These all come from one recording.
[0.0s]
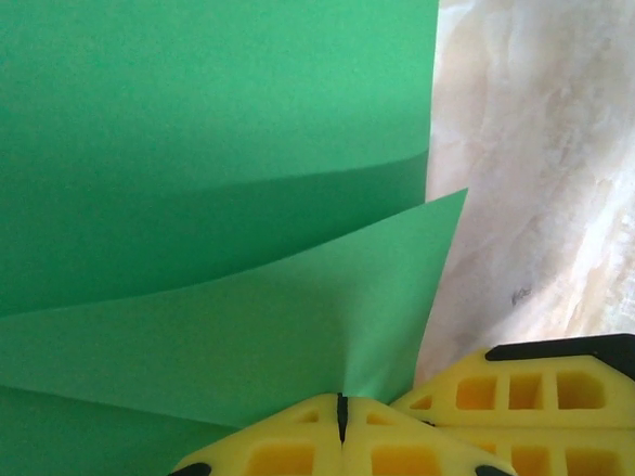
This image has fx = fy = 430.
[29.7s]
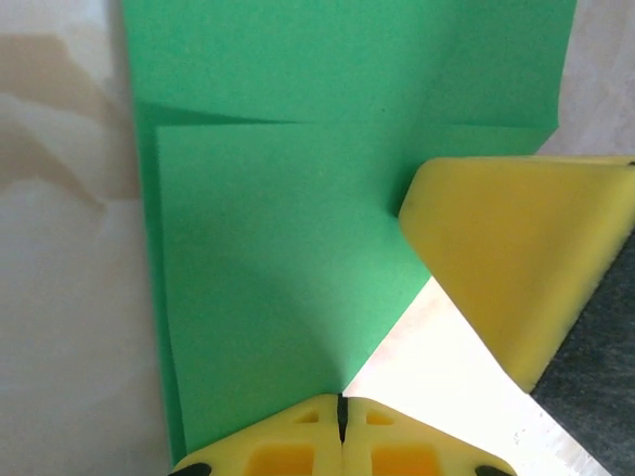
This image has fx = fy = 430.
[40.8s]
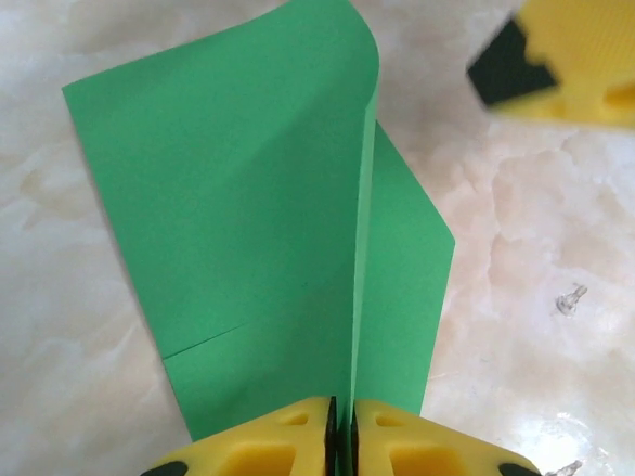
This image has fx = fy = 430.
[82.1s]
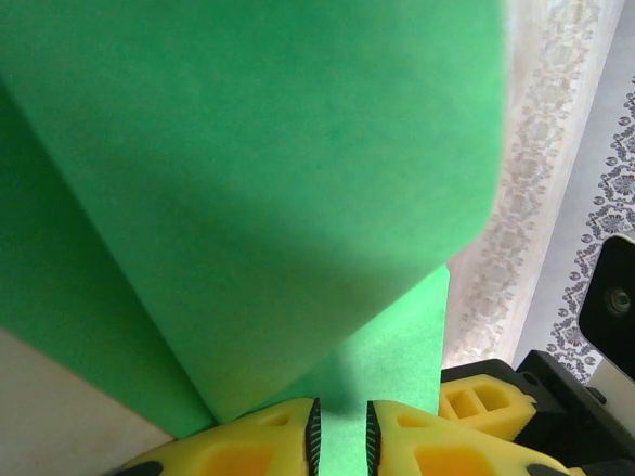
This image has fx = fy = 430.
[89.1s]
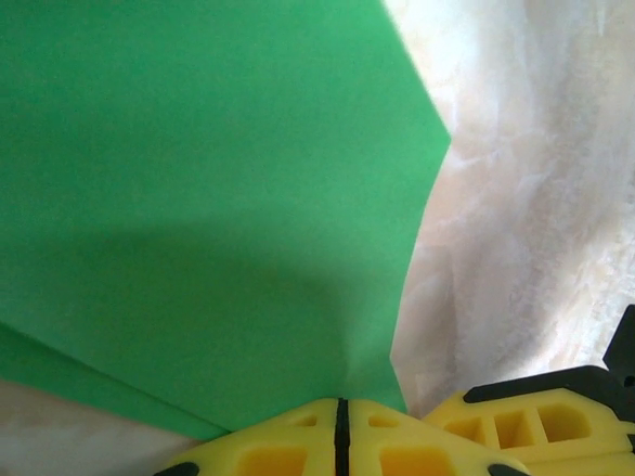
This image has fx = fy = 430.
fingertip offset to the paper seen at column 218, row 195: left by 0.018 metres; up by 0.054 metres; back by 0.010 metres
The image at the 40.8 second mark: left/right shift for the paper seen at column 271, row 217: left by 0.022 metres
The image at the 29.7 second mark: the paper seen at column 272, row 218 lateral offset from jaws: left by 0.012 metres
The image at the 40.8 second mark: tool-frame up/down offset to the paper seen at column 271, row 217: up by 0.028 metres
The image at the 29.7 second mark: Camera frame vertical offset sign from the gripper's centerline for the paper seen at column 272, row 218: up
